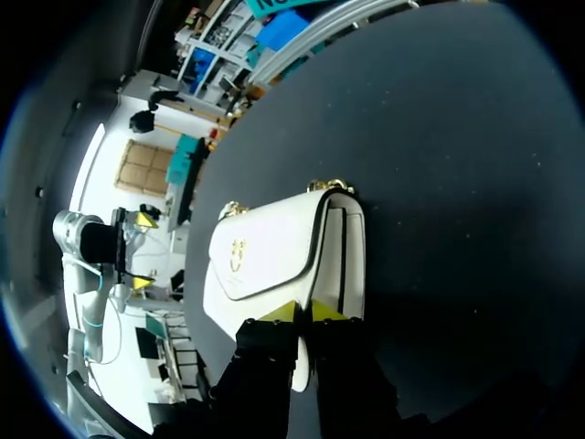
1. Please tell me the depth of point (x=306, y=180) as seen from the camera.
20.6 centimetres
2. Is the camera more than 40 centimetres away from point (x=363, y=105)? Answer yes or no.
no
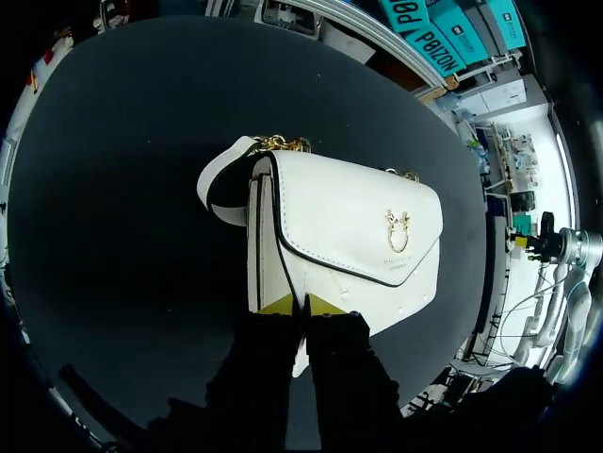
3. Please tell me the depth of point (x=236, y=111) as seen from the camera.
15.7 centimetres
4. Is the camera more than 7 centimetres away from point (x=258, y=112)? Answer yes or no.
yes
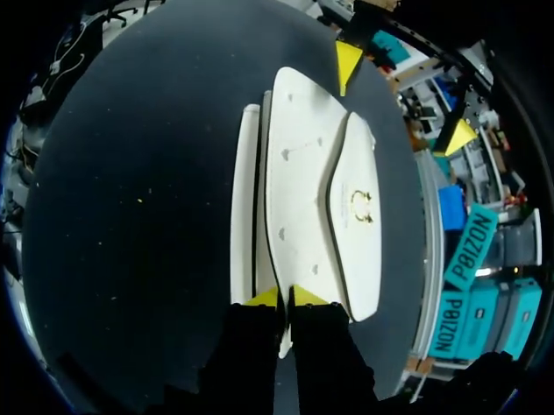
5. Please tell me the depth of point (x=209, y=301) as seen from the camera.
11.8 centimetres
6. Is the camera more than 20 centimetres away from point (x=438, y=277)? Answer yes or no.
yes
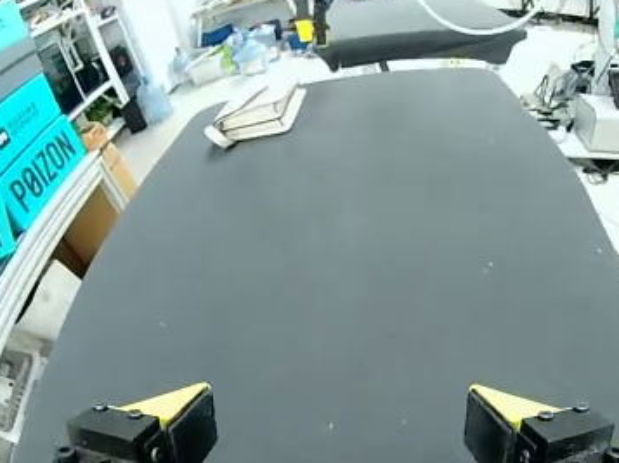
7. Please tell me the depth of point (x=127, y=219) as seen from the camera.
58.3 centimetres
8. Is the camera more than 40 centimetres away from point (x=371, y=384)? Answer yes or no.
no
